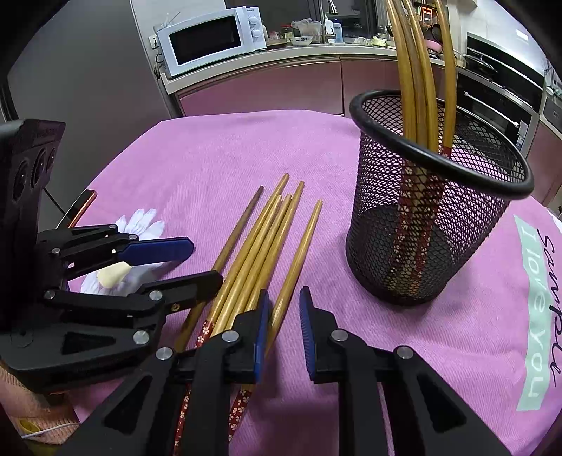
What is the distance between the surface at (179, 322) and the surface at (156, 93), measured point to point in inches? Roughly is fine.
Around 25 in
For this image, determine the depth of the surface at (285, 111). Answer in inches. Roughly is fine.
Around 11 in
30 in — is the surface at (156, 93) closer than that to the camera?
Yep
